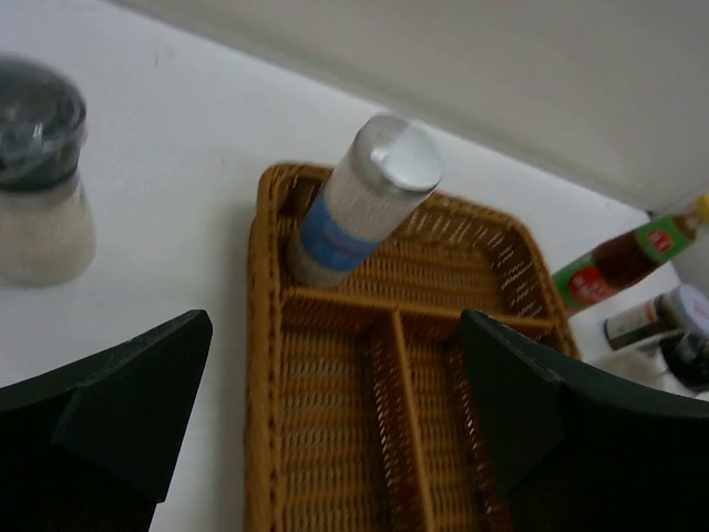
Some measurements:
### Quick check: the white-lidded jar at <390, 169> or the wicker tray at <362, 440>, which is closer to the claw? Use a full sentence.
Between the white-lidded jar at <390, 169> and the wicker tray at <362, 440>, the end effector is closest to the white-lidded jar.

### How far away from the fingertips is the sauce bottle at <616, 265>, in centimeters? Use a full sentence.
Measured from the fingertips, the sauce bottle at <616, 265> is 38.7 centimetres away.

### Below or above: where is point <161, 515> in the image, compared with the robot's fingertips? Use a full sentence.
Point <161, 515> appears below the robot's fingertips in the image.

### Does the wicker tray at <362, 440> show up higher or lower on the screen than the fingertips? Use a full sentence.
The wicker tray at <362, 440> is lower in the photo.

